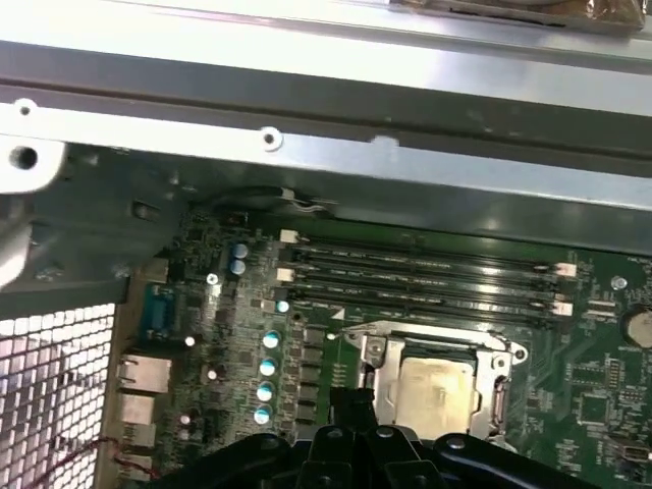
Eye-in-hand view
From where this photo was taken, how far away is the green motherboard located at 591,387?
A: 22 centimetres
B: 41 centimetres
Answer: A
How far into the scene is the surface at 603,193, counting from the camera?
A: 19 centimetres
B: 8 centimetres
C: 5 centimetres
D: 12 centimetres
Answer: B
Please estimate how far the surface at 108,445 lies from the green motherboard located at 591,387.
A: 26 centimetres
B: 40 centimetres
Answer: A
